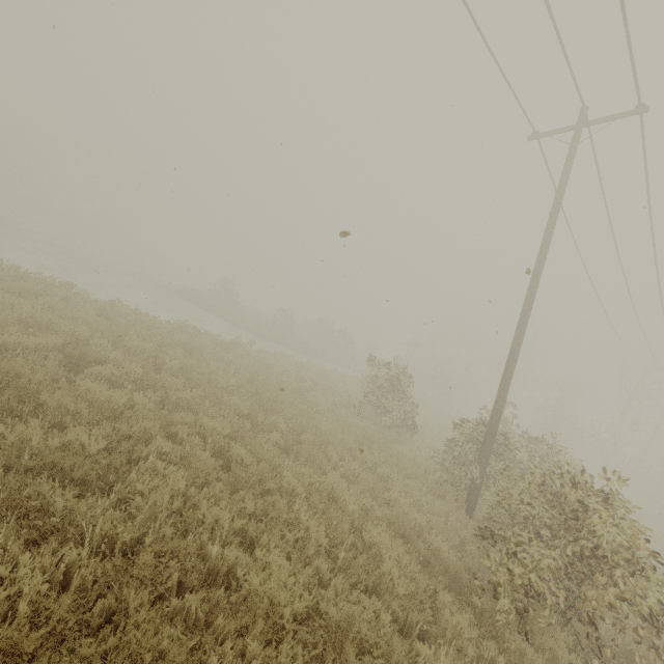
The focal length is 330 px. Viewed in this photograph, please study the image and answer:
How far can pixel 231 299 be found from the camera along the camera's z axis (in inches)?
1228

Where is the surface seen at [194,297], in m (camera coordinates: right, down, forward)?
(-11.13, -2.82, 26.89)

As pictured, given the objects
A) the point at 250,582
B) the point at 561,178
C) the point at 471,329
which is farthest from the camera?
the point at 471,329

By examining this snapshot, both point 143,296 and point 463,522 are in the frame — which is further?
point 143,296

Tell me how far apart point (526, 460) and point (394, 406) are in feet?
15.2

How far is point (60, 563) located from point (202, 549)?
1.41m

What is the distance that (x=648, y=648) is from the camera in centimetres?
462

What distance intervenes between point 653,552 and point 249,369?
433 inches

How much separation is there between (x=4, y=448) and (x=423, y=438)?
1376 cm

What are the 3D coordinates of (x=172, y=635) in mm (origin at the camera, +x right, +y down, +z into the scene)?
(-1535, 2924, 3199)

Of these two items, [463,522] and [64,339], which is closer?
[64,339]

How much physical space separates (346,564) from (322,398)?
7.71 meters

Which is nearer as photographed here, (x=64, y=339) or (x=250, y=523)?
(x=250, y=523)

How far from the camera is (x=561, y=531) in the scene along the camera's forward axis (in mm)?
5277

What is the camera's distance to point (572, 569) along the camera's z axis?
201 inches

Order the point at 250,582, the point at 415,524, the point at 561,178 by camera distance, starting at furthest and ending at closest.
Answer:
the point at 561,178
the point at 415,524
the point at 250,582

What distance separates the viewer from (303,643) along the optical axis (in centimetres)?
364

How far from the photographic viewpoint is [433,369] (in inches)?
1257

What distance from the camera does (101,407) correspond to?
5621 mm

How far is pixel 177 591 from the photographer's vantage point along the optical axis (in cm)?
365
